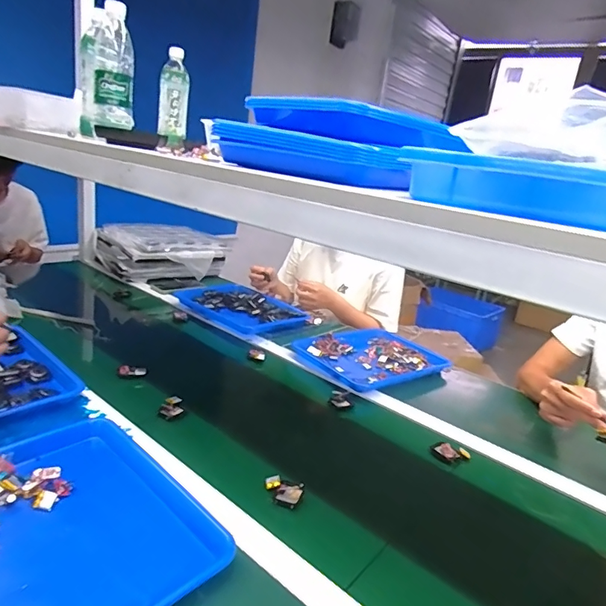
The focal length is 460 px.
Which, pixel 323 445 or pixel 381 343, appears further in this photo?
pixel 323 445

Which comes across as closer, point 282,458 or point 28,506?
point 28,506

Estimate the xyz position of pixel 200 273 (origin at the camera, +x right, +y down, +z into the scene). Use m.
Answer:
(-0.326, -0.093, 1.459)

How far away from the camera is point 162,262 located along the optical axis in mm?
1374

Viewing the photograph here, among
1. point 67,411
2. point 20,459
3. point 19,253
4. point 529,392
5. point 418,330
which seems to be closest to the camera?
point 20,459

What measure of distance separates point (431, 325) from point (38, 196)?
2.105 m

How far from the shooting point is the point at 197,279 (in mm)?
1459

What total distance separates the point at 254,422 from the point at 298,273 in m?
0.507

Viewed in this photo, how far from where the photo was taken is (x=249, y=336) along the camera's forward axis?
1.084 m

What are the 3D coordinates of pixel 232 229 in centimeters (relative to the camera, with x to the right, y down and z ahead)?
(-40.1, -41.8, 259.0)

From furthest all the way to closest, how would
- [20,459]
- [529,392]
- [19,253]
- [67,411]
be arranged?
1. [19,253]
2. [529,392]
3. [67,411]
4. [20,459]

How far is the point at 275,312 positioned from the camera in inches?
46.25

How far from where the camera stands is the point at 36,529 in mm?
509

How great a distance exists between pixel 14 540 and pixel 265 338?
0.658 m

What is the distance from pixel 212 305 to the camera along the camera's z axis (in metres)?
1.206

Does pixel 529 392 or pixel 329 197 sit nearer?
pixel 329 197

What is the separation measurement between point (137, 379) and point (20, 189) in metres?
1.082

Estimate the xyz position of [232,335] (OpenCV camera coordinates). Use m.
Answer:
(-0.169, 0.079, 1.104)

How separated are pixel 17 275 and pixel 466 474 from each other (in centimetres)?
161.0

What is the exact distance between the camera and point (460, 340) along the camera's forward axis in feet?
7.978

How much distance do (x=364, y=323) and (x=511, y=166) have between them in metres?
0.962

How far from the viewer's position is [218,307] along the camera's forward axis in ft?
3.935

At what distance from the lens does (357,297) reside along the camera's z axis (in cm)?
132.1
